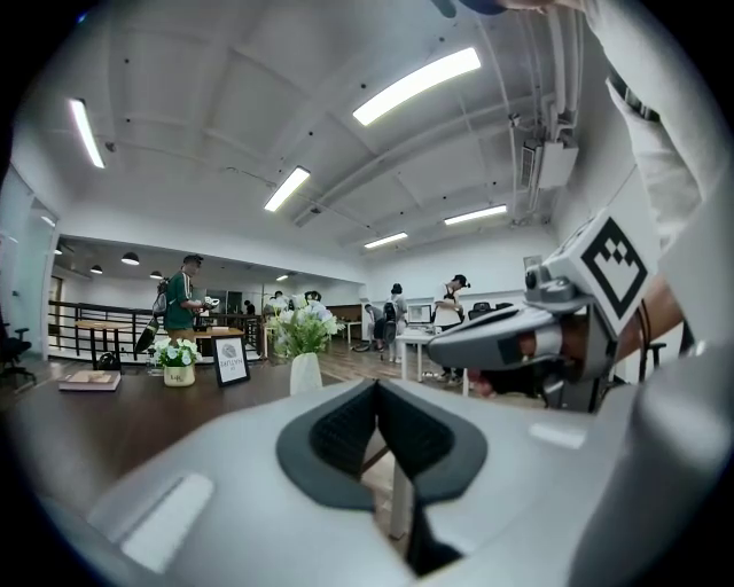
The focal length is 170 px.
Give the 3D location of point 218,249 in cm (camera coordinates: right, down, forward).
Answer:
(-302.1, -87.2, 273.9)

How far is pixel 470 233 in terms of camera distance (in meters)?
4.144

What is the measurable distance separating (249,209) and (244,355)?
12.844ft

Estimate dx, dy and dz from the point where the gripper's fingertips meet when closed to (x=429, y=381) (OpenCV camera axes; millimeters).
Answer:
(855, 1238, 2185)

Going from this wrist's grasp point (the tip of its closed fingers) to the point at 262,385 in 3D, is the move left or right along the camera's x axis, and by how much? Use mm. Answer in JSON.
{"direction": "left", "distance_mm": 444}

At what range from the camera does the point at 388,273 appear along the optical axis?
5.406 metres

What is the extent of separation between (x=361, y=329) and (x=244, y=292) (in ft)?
12.280

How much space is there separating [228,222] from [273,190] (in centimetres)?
115.4

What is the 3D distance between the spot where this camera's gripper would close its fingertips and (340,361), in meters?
3.642

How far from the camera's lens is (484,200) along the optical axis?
2.960 metres

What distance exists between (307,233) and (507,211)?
4.981 metres

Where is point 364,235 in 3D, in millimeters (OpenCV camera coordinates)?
(-178, -1654, 4816)

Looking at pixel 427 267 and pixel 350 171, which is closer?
pixel 350 171

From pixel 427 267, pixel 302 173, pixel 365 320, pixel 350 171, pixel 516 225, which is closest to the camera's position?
pixel 302 173

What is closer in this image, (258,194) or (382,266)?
(258,194)

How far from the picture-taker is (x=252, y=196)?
3.059 meters

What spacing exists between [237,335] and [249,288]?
15.739 feet

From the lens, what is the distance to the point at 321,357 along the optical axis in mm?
3735

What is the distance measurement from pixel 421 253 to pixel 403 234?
1.365m

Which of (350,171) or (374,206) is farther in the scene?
(374,206)

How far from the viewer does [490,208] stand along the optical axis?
2.628 metres

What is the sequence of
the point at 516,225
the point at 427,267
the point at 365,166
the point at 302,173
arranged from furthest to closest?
the point at 427,267, the point at 516,225, the point at 365,166, the point at 302,173

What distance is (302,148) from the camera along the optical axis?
7.255ft

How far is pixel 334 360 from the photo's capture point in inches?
138.57

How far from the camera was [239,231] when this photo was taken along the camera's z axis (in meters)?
3.045

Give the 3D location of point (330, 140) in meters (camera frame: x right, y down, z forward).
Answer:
(-0.612, -2.372, 2.132)

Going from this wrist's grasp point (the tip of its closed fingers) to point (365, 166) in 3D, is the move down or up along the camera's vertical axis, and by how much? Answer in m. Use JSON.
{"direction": "up", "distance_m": 2.144}
